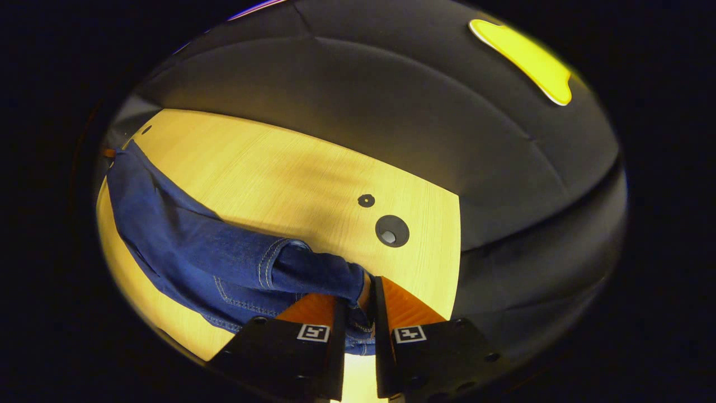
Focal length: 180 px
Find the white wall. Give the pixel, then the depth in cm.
Not in frame
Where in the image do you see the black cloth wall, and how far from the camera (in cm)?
[391, 101], 19.4 cm
